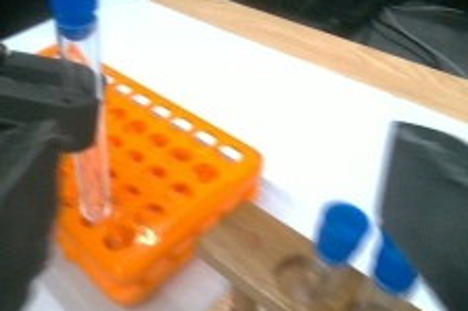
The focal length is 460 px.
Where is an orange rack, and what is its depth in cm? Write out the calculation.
Location: (186, 172)
Endpoints: (94, 283), (189, 113)
Apparent size = √((189 − 94)² + (283 − 113)²) = 195 px
True size ≈ 13.1 cm
Depth = focal length × true size ÷ apparent size = 460 × 13.1 ÷ 195 = 30.9 cm
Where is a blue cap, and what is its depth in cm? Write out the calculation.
Location: (343, 228)
Endpoints: (326, 259), (352, 206)
Apparent size = √((352 − 326)² + (259 − 206)²) = 59 px
True size ≈ 2.0 cm
Depth = focal length × true size ÷ apparent size = 460 × 2.0 ÷ 59 = 15.6 cm
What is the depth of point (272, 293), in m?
0.176
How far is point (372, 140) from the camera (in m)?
0.361
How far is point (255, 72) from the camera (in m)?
0.451
